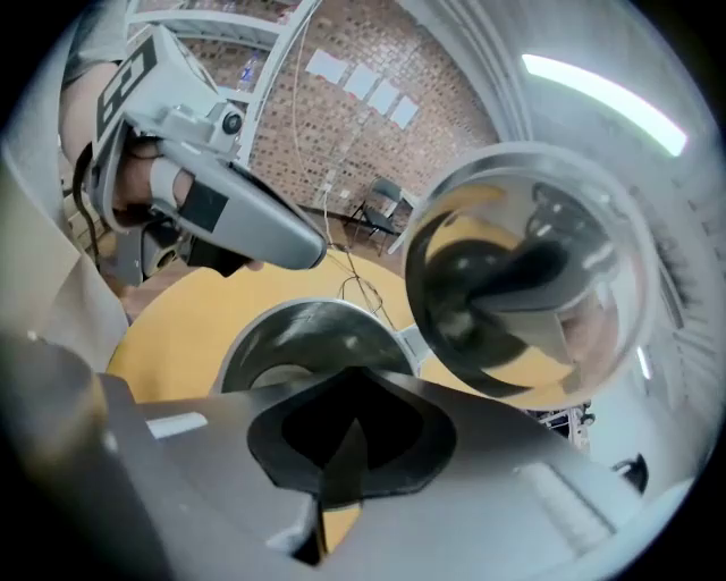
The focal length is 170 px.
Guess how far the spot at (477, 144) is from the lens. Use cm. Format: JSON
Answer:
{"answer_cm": 177.5}
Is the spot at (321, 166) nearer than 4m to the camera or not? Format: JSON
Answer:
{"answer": true}
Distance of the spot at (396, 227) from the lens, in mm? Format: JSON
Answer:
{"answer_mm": 2731}
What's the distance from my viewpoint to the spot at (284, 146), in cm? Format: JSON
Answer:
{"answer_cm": 130.1}
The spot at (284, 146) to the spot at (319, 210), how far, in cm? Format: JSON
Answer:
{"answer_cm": 87.3}
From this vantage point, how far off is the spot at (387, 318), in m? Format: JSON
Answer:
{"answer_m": 0.471}
